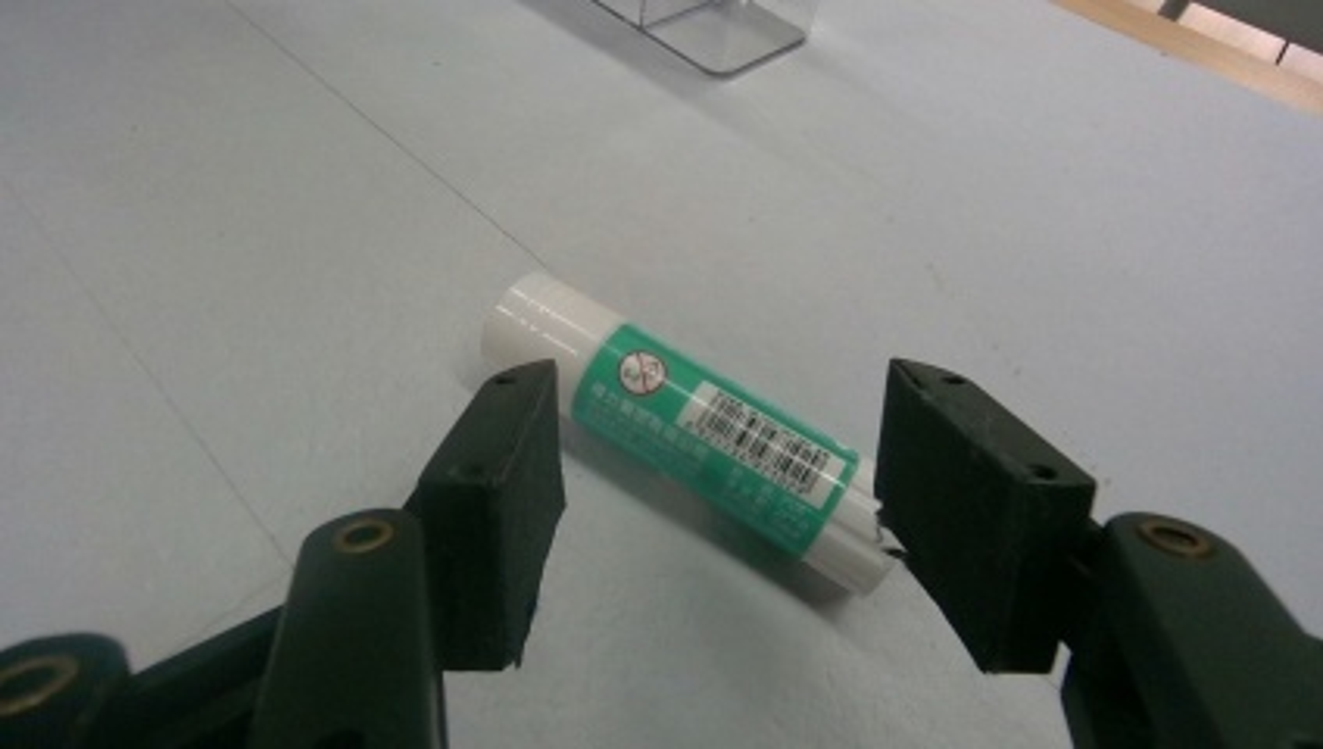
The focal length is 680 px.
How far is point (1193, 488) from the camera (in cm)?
16.9
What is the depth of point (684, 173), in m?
0.22
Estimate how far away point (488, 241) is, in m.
0.19
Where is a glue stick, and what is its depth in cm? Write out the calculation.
Position in the image: (694, 429)
Edges: (496, 304), (887, 543)
Apparent span = √((887 − 496)² + (543 − 304)²) = 458 px
Physical span ≈ 9.5 cm
Depth = focal length × physical span ÷ apparent span = 680 × 9.5 ÷ 458 = 14.1 cm
